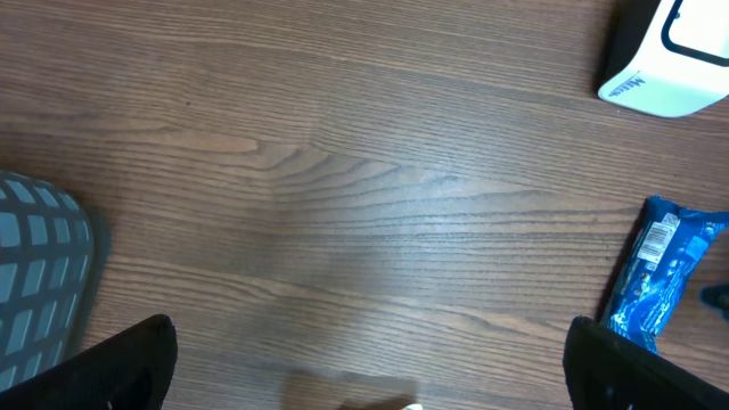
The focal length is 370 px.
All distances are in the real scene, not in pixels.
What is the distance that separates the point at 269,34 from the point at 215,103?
8.2cm

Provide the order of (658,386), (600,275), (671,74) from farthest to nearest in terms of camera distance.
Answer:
1. (600,275)
2. (671,74)
3. (658,386)

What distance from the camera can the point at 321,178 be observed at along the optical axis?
13.47 inches

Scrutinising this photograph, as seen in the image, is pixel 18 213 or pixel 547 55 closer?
pixel 18 213

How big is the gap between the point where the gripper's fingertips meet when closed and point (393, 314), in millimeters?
253

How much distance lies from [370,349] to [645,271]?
257 millimetres

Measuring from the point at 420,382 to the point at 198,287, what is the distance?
0.219 metres

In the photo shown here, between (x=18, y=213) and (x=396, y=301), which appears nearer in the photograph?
(x=18, y=213)

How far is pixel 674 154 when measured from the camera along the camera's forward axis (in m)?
0.359

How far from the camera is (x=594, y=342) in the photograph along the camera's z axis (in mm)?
79

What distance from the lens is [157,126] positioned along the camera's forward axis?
33.8cm

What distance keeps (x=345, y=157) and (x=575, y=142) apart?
222 mm

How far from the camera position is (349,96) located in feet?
1.141

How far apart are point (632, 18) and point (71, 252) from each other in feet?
1.663

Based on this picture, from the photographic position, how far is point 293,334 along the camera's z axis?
334 millimetres

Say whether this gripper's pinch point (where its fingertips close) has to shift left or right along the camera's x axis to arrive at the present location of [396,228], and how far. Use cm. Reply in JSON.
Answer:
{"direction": "right", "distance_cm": 2.9}

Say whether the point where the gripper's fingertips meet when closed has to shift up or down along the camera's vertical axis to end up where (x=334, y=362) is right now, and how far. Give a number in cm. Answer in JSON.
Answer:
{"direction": "down", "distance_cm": 10.8}

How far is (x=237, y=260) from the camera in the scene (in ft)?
1.098

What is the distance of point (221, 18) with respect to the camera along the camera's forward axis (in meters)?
0.347

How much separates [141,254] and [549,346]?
38.4cm

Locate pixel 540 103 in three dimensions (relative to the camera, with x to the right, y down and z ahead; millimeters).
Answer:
(168, -100, 356)

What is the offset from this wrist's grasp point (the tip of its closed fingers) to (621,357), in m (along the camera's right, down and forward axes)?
(0.051, -0.004, -0.023)

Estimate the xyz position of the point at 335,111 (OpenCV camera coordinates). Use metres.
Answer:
(-0.029, -0.089, 0.346)

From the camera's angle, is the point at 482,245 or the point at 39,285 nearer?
the point at 39,285

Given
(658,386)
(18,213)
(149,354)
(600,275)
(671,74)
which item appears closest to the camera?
(658,386)

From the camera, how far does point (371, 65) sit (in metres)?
0.350

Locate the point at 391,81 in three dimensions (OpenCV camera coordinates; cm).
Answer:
(2.3, -11.9, 35.0)
